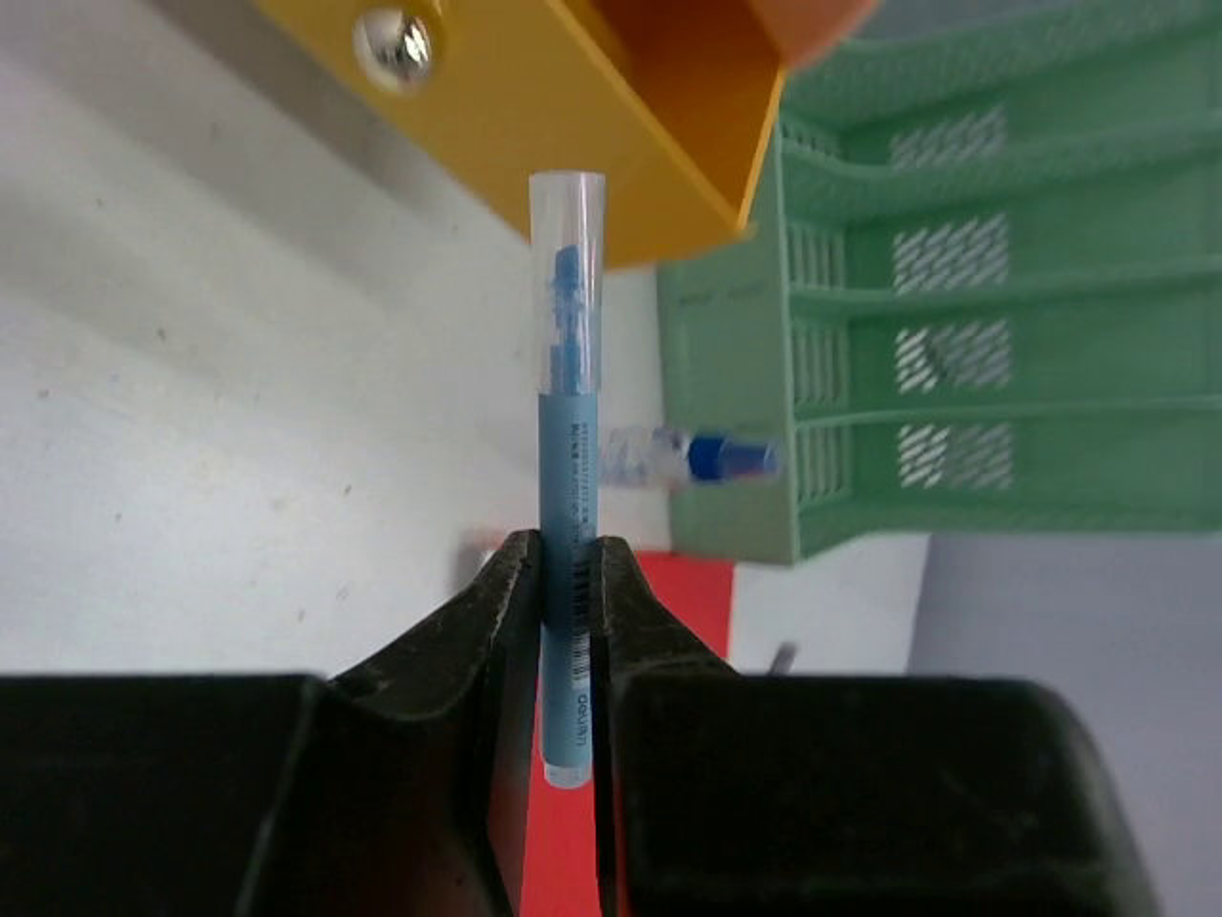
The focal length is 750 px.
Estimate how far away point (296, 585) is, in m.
0.31
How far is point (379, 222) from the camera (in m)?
0.34
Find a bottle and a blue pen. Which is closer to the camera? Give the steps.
Bottle: at (638, 457), depth ≈ 37.4 cm
Blue pen: at (566, 199), depth ≈ 12.7 cm
Compare the depths: 12.7 < 37.4
Closer to the camera: blue pen
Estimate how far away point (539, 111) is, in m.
0.21
